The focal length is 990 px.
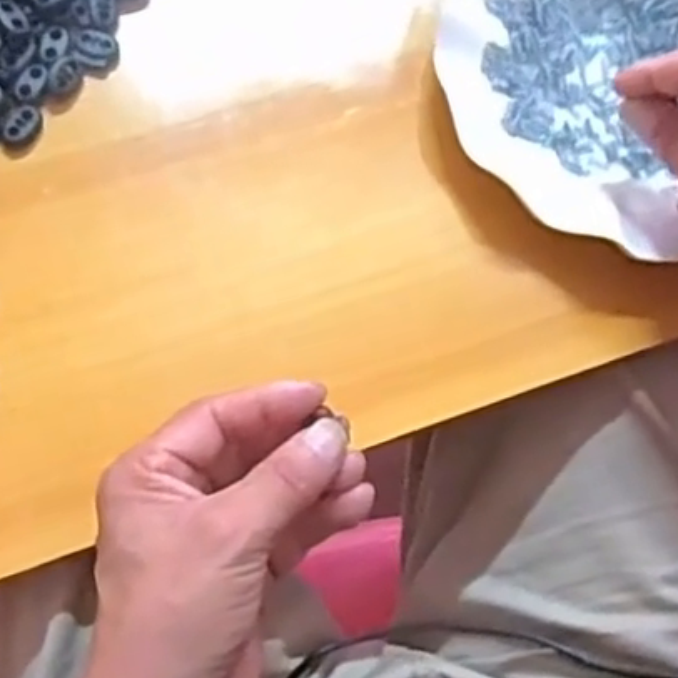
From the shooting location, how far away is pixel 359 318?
0.436 metres

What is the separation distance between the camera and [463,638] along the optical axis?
504 millimetres

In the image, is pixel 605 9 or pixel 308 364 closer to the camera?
pixel 308 364

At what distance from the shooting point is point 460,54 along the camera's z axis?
18.17 inches

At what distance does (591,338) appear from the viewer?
0.446 meters

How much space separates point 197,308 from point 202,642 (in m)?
0.157

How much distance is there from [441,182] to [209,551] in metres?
0.208

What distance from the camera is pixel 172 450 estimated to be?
1.166 feet

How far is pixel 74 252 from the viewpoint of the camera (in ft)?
1.396

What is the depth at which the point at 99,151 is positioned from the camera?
17.52 inches

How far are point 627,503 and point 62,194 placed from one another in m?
0.289

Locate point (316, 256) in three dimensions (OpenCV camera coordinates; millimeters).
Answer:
(-10, -36, 437)

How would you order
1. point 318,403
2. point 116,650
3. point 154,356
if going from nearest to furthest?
point 116,650
point 318,403
point 154,356

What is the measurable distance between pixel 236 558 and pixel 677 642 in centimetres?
21.7

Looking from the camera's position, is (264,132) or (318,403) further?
(264,132)

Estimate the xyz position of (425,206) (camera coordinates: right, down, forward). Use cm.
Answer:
(3.8, -5.9, 44.5)

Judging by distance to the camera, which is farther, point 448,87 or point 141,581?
point 448,87

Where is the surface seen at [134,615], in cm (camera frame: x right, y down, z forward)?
(-6.6, 8.9, 31.4)

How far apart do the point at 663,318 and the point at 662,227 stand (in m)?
0.040

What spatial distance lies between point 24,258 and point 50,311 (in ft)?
0.091

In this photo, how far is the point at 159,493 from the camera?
344 mm

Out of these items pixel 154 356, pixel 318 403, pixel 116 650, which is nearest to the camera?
pixel 116 650

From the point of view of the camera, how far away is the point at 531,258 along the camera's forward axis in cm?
44.1
